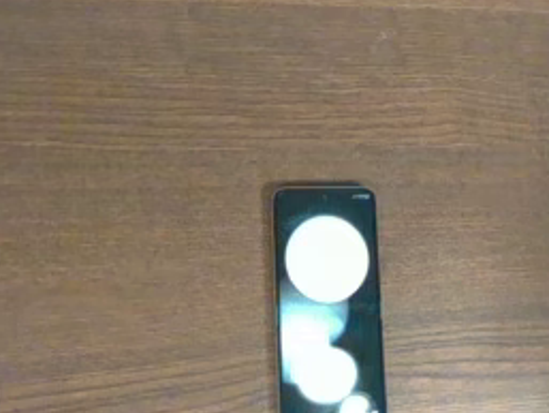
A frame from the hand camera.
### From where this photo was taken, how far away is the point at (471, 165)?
19.6 inches

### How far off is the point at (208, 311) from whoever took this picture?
17.7 inches

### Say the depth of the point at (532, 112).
20.2 inches

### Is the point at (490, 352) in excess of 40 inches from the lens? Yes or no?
no

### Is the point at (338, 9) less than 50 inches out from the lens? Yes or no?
yes

